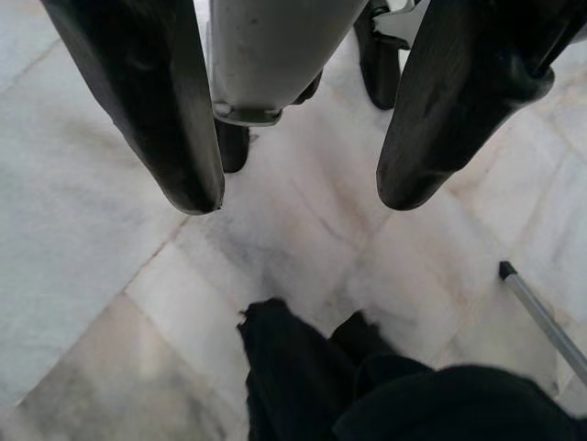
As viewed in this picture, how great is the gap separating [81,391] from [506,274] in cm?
79.0

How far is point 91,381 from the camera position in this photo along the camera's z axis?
575 millimetres

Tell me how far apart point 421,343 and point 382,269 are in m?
0.169

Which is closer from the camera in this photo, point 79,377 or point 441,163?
point 441,163

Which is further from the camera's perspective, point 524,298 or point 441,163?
point 524,298

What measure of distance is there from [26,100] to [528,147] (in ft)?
2.914

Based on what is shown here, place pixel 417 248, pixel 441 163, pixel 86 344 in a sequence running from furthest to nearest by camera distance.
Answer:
pixel 417 248, pixel 86 344, pixel 441 163

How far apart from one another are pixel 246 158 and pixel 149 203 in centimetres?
17.1

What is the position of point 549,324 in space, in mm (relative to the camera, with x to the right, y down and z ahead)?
(443, 175, 623)

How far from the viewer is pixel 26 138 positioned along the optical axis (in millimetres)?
536

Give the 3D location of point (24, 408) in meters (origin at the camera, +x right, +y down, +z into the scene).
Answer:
(-0.423, 0.288, 0.558)

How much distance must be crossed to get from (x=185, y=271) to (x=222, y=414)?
0.258 meters

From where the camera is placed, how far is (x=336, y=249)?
649 mm

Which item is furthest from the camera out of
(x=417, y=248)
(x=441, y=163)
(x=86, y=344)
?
(x=417, y=248)

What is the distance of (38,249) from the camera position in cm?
54.8

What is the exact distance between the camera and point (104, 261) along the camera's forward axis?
0.568 meters

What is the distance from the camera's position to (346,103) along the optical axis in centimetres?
63.2

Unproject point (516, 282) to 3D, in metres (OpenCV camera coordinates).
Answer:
(0.424, 0.111, 0.685)

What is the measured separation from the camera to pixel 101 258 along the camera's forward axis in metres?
0.567

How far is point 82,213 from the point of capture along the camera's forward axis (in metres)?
0.558

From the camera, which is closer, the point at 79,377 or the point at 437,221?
the point at 79,377

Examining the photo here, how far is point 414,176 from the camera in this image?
0.276ft

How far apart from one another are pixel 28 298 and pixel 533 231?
3.019 ft
